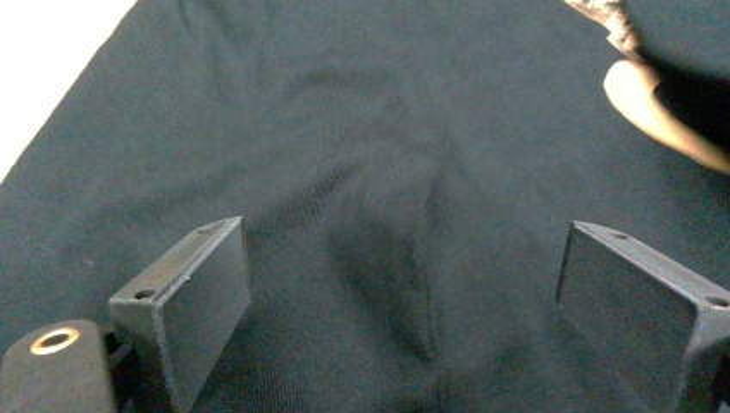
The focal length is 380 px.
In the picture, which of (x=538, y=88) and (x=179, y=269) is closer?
(x=179, y=269)

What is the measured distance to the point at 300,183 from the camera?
0.134 meters

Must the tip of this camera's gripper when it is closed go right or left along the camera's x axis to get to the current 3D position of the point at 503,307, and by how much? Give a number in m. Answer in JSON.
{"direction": "right", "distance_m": 0.032}

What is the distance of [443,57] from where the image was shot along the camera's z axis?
180mm

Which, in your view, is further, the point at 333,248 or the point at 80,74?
the point at 80,74

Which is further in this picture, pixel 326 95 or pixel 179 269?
pixel 326 95

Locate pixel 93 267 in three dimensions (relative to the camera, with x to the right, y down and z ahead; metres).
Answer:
(-0.083, 0.019, 0.114)

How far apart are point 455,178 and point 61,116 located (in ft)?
0.521

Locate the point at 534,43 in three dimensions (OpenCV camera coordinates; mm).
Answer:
(87, -83, 190)

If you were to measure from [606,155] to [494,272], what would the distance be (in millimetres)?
76

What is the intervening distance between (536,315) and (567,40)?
6.10 inches

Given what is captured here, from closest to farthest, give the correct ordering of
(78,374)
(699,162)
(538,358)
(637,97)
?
(78,374), (538,358), (699,162), (637,97)

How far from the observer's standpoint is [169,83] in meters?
0.163

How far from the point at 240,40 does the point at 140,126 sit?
2.64 inches

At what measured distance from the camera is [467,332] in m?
0.107

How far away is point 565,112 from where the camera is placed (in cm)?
16.2

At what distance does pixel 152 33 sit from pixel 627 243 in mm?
212

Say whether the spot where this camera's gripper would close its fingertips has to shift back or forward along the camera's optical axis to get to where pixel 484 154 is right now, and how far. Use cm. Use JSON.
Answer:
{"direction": "forward", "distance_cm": 3.2}

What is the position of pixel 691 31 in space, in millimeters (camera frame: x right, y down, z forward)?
(174, -94, 199)

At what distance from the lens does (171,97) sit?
158 mm

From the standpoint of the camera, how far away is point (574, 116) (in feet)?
0.527

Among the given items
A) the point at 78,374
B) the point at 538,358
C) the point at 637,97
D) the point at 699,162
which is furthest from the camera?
the point at 637,97

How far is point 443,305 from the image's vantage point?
0.111 meters

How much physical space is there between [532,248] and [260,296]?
88mm

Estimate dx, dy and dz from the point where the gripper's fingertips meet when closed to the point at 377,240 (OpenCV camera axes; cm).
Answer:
(-0.5, 0.3, 0.8)

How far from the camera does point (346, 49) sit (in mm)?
183

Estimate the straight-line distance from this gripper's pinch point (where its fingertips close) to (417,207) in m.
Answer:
0.020
